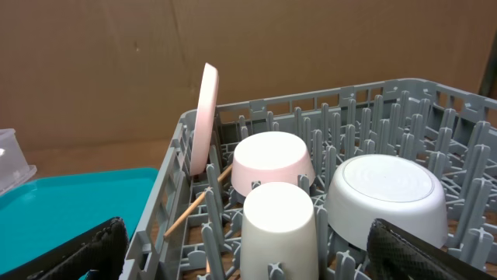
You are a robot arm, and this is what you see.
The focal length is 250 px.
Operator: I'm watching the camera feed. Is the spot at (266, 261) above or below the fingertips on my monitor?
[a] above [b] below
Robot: b
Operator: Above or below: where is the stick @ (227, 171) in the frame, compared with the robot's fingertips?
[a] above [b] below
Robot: a
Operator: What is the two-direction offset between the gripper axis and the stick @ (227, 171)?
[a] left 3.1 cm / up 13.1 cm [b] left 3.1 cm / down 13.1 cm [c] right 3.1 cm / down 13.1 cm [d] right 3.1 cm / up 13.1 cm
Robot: b
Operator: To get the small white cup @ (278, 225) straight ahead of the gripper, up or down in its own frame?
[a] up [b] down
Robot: b
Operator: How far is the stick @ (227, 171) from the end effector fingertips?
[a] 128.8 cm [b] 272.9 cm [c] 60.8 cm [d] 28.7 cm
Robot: d
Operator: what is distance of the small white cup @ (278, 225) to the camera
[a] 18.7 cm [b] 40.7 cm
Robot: a
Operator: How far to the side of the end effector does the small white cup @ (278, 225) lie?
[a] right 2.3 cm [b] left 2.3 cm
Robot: a
